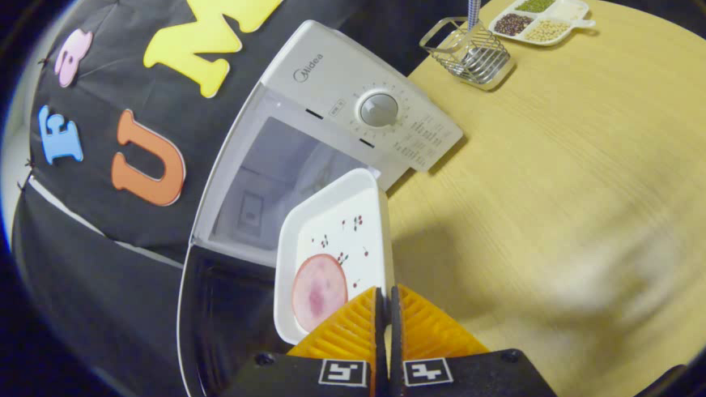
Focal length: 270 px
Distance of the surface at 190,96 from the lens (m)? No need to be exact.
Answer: approximately 0.53 m
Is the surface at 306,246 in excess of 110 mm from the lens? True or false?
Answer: true
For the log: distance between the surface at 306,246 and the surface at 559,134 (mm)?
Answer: approximately 304 mm
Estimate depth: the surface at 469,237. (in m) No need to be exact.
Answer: approximately 0.26 m
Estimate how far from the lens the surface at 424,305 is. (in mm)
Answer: approximately 115 mm
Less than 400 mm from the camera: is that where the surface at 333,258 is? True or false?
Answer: true
